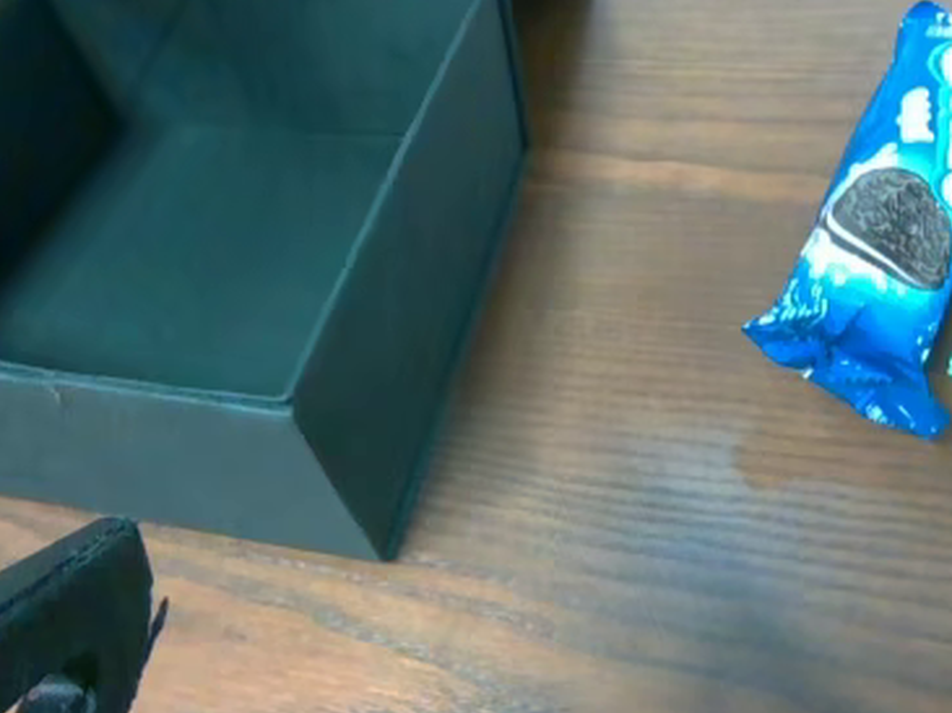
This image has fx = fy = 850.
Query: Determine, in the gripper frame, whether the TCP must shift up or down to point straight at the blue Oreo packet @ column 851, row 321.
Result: It's down in the gripper's frame.
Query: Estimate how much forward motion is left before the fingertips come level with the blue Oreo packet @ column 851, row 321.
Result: The blue Oreo packet @ column 851, row 321: 5.1in.
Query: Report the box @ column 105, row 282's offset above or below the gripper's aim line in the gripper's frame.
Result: Move the gripper 2.5in down.
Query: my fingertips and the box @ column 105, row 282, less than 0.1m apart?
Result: no
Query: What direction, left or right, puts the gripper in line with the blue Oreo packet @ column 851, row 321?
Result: right
